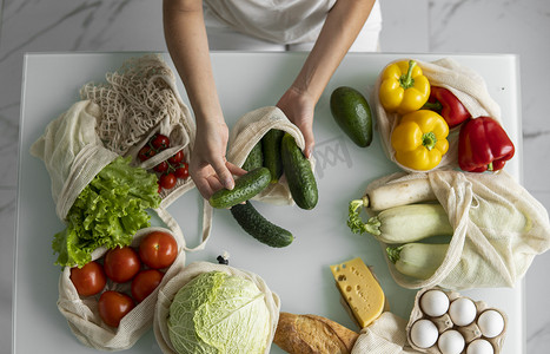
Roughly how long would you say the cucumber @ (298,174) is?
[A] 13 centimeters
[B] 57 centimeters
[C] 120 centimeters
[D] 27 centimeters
A
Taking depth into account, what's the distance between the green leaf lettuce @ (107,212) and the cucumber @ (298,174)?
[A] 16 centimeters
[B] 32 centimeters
B
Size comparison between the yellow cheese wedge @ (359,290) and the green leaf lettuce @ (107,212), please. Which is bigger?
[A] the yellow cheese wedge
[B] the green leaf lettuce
B
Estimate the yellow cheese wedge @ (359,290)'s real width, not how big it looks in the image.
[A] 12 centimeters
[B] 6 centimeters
B
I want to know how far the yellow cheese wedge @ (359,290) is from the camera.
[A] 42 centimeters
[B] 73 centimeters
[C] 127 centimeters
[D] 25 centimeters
C
